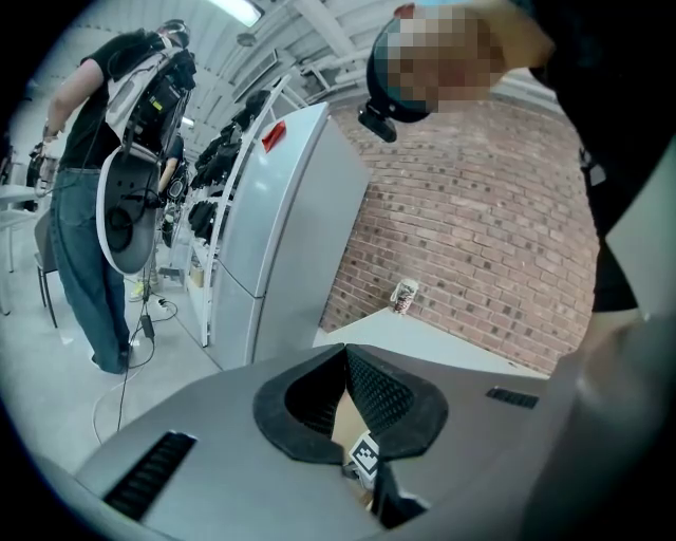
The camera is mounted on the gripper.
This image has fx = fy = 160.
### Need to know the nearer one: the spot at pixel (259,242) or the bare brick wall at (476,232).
The spot at pixel (259,242).

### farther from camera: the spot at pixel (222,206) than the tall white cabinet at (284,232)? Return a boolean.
True

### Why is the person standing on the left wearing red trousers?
The trousers of the person on the left are blue, not red.

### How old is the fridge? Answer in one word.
Unknown

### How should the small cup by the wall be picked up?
Grip it gently around its sides and keep it upright in case there is something in it.

